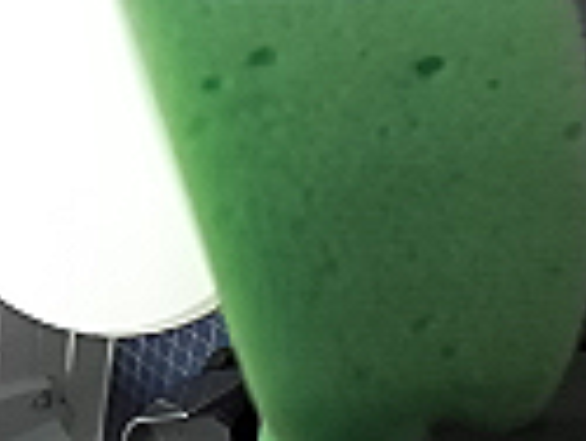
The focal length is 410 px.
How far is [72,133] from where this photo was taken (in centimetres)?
24.3

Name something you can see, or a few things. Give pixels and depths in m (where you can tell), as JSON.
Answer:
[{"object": "bright green sponge", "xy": [405, 222]}, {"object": "white lid", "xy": [39, 175], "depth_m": 0.271}]

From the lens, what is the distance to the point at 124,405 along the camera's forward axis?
1.10m

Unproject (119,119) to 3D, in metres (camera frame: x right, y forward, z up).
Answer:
(-0.088, 0.215, 0.052)

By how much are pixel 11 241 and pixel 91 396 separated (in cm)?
97.9

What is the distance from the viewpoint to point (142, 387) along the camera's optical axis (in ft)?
3.44

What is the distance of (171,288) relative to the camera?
0.21 metres

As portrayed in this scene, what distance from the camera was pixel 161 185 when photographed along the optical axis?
8.03 inches

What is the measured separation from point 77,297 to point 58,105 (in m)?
0.12

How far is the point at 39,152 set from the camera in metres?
0.27

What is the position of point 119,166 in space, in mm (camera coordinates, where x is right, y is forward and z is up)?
(-91, 221, 28)

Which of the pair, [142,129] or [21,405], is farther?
[21,405]

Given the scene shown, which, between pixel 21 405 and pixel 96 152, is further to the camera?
pixel 21 405

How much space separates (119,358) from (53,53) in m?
1.02

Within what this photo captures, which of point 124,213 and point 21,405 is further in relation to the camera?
point 21,405

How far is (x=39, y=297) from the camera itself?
0.943 feet

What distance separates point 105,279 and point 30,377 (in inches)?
36.01

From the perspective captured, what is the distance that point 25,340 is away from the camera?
91.6 cm
